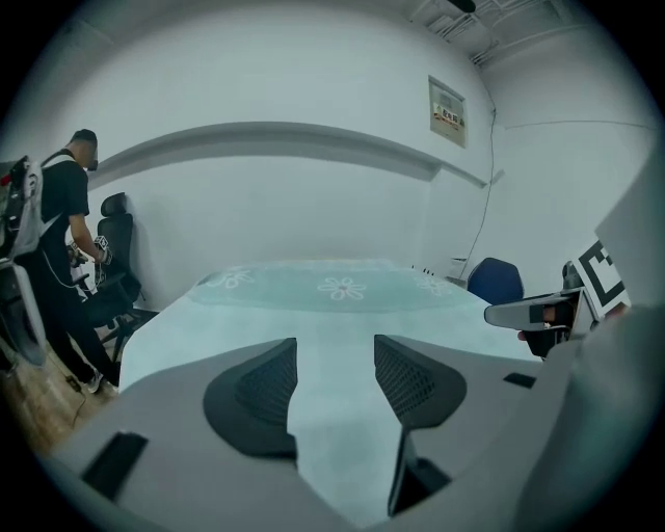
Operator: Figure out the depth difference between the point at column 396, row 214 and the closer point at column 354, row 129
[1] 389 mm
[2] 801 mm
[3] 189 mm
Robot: 1
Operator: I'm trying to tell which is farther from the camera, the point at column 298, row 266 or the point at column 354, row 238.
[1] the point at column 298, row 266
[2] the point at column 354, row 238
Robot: 2
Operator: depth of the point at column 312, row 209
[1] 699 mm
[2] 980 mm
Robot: 2
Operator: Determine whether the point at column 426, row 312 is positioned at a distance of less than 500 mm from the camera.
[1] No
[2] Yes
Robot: 2
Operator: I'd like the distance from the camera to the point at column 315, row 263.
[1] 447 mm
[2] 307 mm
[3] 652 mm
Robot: 3
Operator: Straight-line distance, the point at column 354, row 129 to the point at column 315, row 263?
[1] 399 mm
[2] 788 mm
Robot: 2
